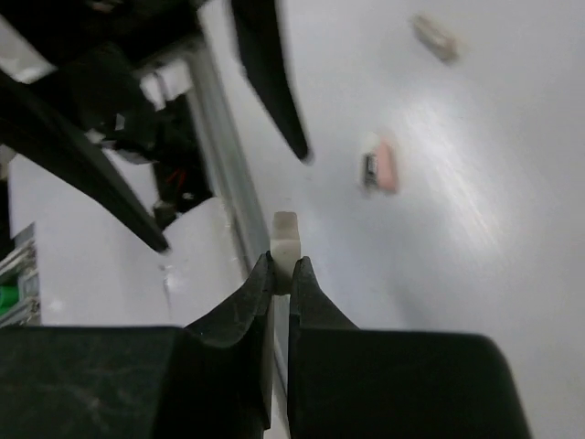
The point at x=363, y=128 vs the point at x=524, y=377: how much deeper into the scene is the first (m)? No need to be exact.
0.12
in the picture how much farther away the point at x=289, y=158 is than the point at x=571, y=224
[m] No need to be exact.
0.16
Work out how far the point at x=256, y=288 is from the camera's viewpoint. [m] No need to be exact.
0.11
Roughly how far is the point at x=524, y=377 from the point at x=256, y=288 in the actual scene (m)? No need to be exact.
0.33
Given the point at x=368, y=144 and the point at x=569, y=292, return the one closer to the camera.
point at x=569, y=292
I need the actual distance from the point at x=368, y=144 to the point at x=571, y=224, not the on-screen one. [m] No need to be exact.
0.21
